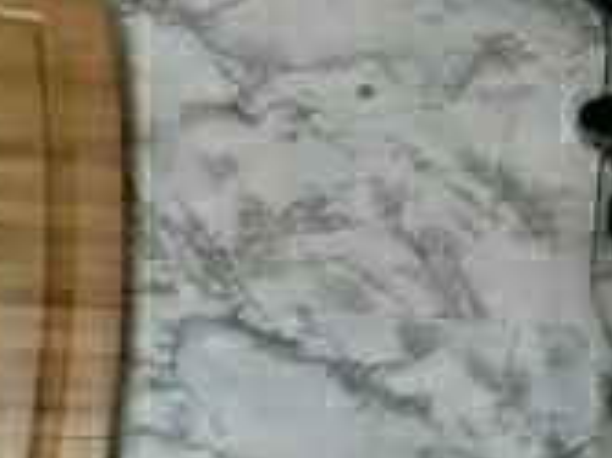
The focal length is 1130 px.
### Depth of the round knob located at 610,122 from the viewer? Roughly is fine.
0.39 meters

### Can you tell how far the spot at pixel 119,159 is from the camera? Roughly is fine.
0.42 meters

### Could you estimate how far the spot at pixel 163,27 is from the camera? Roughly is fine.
0.44 meters

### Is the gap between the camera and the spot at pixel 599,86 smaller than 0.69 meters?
Yes

